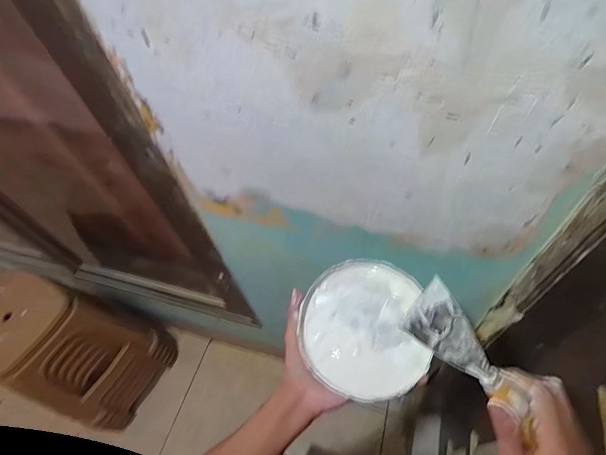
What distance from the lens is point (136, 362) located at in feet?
4.359

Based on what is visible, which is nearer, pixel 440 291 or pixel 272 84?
pixel 440 291

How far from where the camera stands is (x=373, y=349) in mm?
409

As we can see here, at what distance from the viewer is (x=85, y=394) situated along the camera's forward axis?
3.906 ft

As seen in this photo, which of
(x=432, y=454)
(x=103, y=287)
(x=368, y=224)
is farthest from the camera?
(x=103, y=287)

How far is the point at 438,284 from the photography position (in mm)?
311

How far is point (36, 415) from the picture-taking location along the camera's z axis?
146.9 cm

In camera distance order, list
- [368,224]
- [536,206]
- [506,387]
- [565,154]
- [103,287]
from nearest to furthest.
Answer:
[506,387], [565,154], [536,206], [368,224], [103,287]

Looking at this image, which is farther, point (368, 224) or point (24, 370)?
point (24, 370)

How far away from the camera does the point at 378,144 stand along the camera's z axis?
1.419 ft

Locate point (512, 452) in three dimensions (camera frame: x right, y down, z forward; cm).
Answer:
(16.9, 18.0, 28.8)

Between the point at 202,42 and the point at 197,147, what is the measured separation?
18.4 cm

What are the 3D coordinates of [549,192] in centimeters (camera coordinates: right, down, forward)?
(28.3, -4.0, 40.9)

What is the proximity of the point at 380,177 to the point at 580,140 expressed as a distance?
215 millimetres

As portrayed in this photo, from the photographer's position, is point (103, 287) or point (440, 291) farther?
point (103, 287)

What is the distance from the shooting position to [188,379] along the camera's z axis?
4.842ft

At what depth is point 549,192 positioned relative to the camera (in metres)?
0.409

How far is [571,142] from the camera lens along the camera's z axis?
0.349m

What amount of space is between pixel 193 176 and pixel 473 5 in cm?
46.7

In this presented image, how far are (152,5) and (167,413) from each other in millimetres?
1433

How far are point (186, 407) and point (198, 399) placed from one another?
4.9 centimetres

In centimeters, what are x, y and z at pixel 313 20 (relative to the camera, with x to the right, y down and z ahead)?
(1.0, -19.1, 33.7)

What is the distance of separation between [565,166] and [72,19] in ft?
1.864
